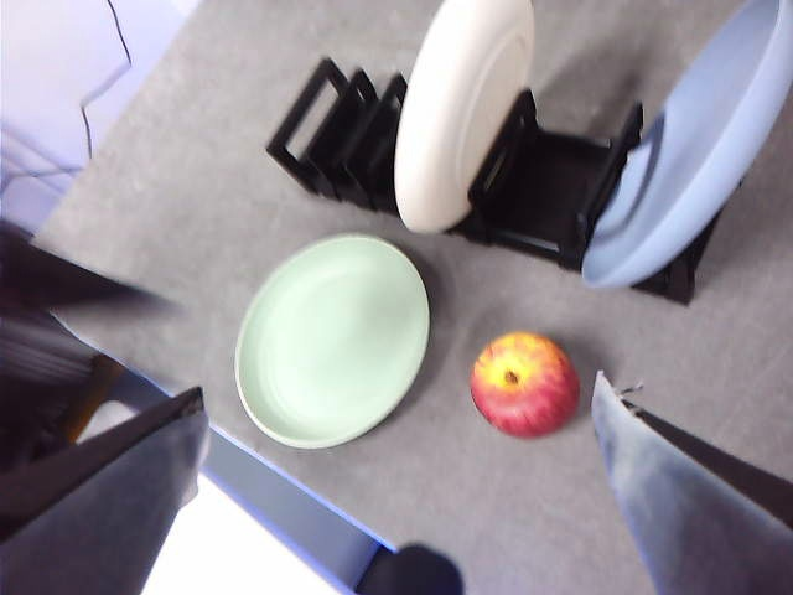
Compared with the right side of the image, does the left side show less or more of the apple seen at [524, 378]?
a: more
b: less
b
To push the apple seen at [524, 378] off the farther of the photo's left and right edges, which side of it do I poke, left or right?
a: right
b: left
a
